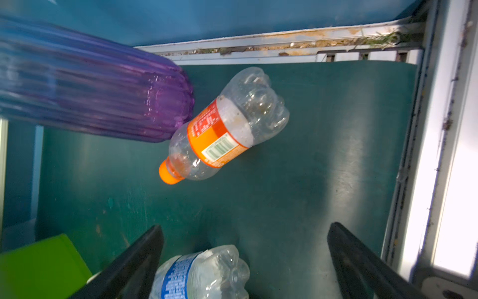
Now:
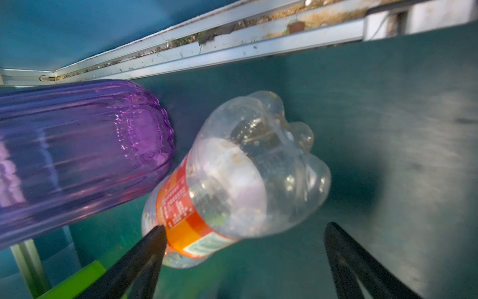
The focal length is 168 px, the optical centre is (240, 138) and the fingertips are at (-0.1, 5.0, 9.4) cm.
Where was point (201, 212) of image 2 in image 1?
[223, 120]
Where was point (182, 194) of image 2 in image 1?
[212, 112]
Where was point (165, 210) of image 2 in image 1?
[196, 126]
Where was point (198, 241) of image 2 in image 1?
[215, 141]
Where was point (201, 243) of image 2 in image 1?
[215, 145]
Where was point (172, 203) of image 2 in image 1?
[203, 120]
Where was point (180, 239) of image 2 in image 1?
[202, 143]
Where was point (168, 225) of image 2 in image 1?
[196, 134]
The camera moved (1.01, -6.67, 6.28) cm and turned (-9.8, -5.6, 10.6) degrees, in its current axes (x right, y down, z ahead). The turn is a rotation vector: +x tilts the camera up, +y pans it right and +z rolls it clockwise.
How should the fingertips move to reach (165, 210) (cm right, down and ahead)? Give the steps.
In image 1: (196, 126)
Lens distortion: small
Corrected for the turn = (196, 126) rotated by (9.8, 5.6, -10.6) degrees = (208, 104)
Parallax in y = 104 - 210 = -106 px
Pixels from centre = 104 - 138 = -34 px
Depth = (focal length · move down - pixels from centre · move ahead) / parallax = (168 · (-6.67) - (-34) · 6.28) / (-106) = (-1120.56 - (-213.52)) / (-106) = -907.04 / (-106) = 8.6 cm
Right of the camera ≈ -3.8 cm
Down from the camera ≈ 3.4 cm
From the fingertips = (right, down, depth) - fingertips = (-3.8, 3.4, 8.6) - (-0.1, 5.0, 9.4) = (-3.7, -1.6, -0.8) cm
If I closed now, would that point be between the fingertips? no
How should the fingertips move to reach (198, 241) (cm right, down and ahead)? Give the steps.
In image 1: (215, 141)
Lens distortion: small
Corrected for the turn = (215, 141) rotated by (9.8, 5.6, -10.6) degrees = (230, 115)
Parallax in y = 115 - 241 = -126 px
Pixels from centre = 115 - 138 = -23 px
Depth = (focal length · move down - pixels from centre · move ahead) / parallax = (168 · (-6.67) - (-23) · 6.28) / (-126) = (-1120.56 - (-144.44)) / (-126) = -976.12 / (-126) = 7.7 cm
Right of the camera ≈ -1.9 cm
Down from the camera ≈ 4.4 cm
From the fingertips = (right, down, depth) - fingertips = (-1.9, 4.4, 7.7) - (-0.1, 5.0, 9.4) = (-1.8, -0.6, -1.7) cm
If I closed now, would that point be between the fingertips? maybe
